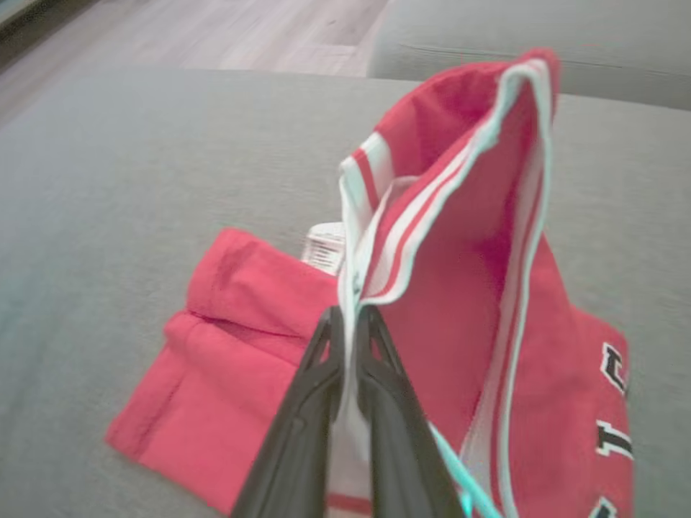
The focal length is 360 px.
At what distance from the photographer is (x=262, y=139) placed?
0.337 metres

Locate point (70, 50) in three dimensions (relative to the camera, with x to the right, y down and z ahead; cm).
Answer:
(-116.2, -88.5, 151.8)

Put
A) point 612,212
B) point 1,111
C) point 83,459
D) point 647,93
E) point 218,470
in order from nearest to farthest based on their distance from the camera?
point 218,470 → point 83,459 → point 612,212 → point 647,93 → point 1,111

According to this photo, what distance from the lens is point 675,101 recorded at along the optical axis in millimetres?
401

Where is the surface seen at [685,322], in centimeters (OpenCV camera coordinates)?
(19.1, 3.5, 19.0)

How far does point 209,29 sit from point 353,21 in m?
0.562

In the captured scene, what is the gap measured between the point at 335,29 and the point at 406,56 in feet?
3.073

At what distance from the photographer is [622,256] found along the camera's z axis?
21.8cm

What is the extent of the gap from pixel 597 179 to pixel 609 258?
0.073 metres

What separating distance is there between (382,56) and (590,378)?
0.485 meters

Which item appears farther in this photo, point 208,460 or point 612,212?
point 612,212

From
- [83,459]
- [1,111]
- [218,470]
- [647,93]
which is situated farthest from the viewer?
[1,111]

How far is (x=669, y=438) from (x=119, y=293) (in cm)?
34.6

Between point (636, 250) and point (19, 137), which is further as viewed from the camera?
point (19, 137)

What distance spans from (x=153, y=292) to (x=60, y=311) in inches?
3.09

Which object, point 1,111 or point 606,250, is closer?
point 606,250

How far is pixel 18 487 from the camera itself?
0.202 meters

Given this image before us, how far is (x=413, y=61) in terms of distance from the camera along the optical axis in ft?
1.602

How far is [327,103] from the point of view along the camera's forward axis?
1.195ft

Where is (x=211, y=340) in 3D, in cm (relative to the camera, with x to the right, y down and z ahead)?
(-8.2, 5.0, 21.4)

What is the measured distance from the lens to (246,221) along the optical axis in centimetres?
27.7

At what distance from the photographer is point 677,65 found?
1.295 ft

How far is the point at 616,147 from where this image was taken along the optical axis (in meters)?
0.280
